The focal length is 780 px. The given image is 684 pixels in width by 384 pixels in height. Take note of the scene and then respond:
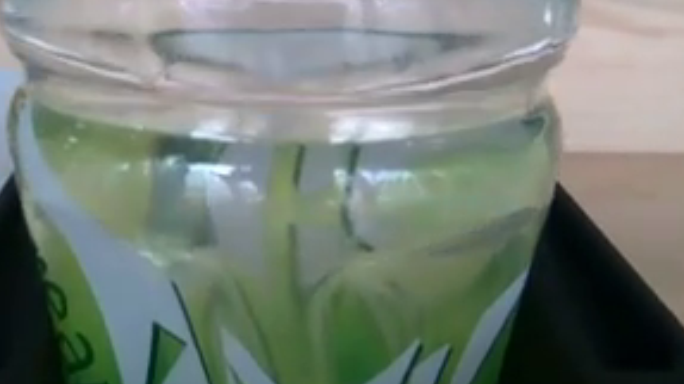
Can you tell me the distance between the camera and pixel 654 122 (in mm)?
434

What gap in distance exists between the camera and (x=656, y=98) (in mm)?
428

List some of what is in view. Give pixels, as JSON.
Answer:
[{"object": "bottle", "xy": [287, 192]}]

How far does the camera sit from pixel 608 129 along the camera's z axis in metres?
0.435

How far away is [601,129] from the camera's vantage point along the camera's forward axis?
1.426 ft
